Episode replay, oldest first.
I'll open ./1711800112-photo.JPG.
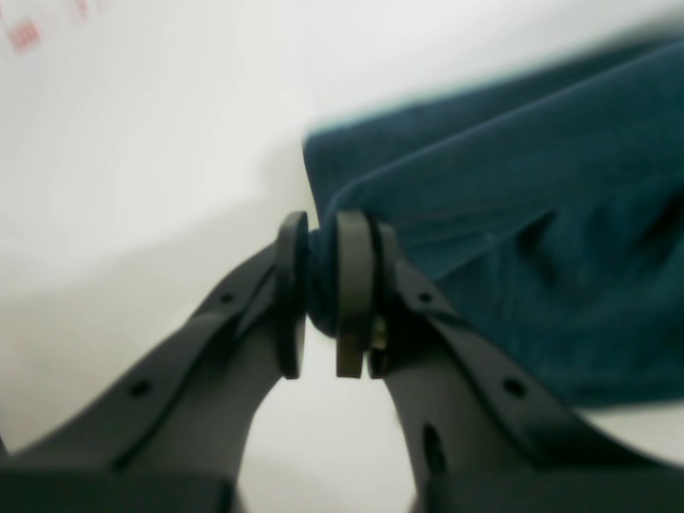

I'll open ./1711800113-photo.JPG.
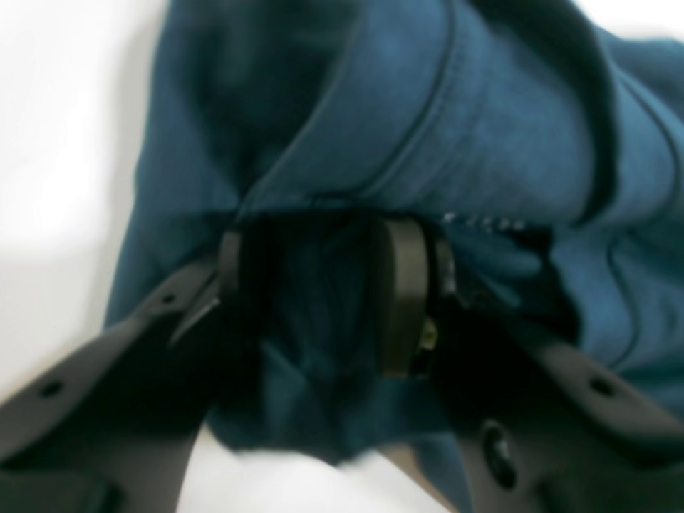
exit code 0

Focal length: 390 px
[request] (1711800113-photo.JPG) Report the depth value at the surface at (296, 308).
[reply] approximately 10.1 cm
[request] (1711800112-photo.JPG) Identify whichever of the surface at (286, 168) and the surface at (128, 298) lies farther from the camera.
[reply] the surface at (128, 298)
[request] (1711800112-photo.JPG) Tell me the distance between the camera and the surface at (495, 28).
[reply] approximately 15.5 cm
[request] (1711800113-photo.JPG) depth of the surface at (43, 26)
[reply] approximately 9.8 cm
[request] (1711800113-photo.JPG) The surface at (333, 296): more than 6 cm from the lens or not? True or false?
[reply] true
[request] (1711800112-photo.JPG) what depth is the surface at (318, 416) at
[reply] approximately 21.2 cm
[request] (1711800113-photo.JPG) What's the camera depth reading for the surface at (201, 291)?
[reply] approximately 8.5 cm
